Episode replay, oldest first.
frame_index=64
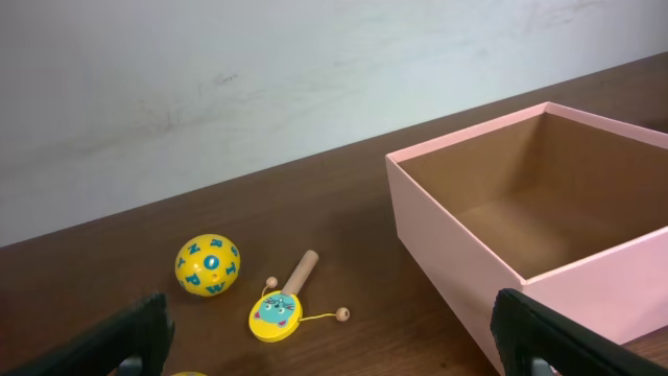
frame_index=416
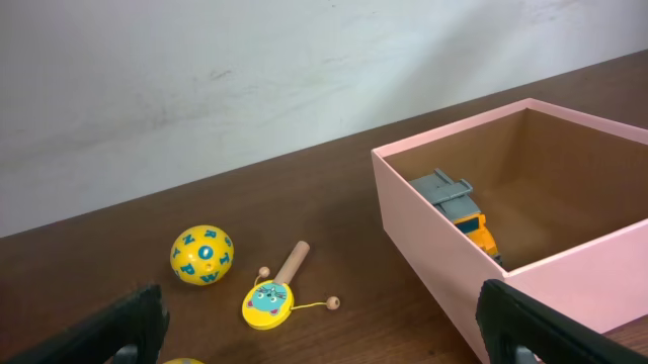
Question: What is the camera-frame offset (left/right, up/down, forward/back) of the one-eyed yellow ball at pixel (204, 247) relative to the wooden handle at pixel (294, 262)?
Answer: 0.090 m left, 0.019 m up and 0.015 m back.

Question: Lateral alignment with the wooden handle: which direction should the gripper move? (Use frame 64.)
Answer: Left.

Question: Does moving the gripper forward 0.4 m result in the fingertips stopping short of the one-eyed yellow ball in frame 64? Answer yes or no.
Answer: No.

